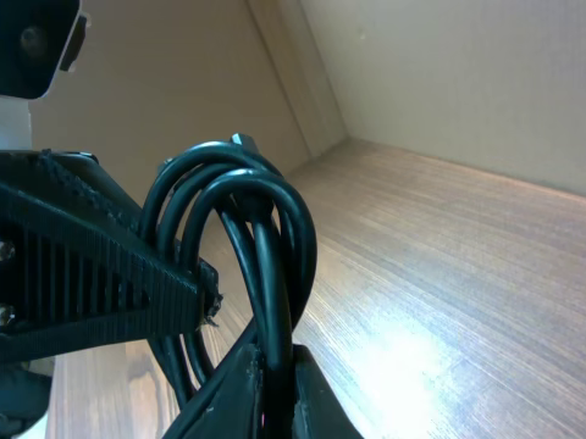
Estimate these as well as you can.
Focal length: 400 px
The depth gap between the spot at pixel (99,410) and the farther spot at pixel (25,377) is 53.9 inches.
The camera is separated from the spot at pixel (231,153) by 4.1 inches.
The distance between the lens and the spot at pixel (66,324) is 4.5 inches.
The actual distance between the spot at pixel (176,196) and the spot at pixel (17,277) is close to 2.2 inches.
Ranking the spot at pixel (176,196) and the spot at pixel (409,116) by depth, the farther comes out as the spot at pixel (409,116).
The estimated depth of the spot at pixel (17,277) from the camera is 4.5 inches.
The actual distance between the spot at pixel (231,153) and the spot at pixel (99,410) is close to 24.1 inches.
